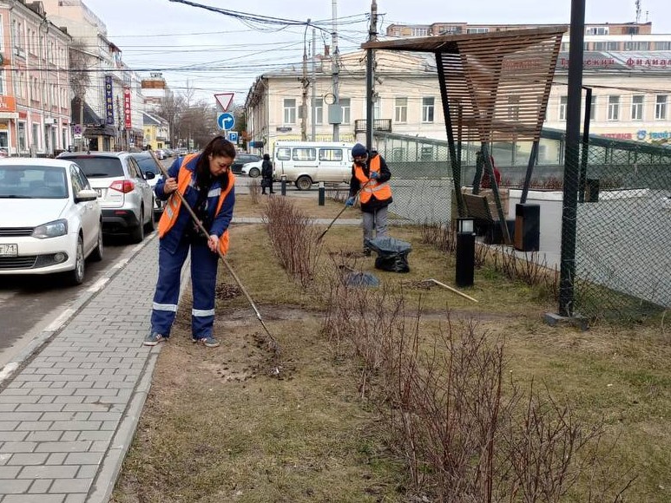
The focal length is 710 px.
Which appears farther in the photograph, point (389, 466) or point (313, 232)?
point (313, 232)

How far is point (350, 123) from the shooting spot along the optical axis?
55.2m

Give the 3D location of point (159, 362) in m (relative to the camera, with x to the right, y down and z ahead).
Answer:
(-1.35, 0.85, 5.49)

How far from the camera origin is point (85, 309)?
24.2ft

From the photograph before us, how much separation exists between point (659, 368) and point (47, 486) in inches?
167

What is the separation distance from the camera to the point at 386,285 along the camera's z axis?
26.9ft

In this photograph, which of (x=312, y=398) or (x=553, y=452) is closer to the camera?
(x=553, y=452)

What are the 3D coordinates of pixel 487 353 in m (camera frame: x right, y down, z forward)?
(0.89, 0.60, 4.20)

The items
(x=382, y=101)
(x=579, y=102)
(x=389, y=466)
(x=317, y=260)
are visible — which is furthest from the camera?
(x=382, y=101)

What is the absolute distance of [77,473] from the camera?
3564 millimetres

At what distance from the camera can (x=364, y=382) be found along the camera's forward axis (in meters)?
4.77

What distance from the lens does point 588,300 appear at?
6.74m

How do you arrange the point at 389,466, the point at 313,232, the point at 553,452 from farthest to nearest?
the point at 313,232
the point at 389,466
the point at 553,452

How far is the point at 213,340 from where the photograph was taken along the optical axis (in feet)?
19.9

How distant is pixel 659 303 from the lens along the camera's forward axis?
6.86 m

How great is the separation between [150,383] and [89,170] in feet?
29.5

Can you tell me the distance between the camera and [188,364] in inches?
217

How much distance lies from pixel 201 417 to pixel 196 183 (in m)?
2.10

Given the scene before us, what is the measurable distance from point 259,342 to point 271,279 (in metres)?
2.85

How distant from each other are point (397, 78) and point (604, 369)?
5106 cm

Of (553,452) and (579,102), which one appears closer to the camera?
(553,452)

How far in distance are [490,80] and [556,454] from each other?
886cm

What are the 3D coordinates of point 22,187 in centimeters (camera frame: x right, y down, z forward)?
(-404, -82, 922)
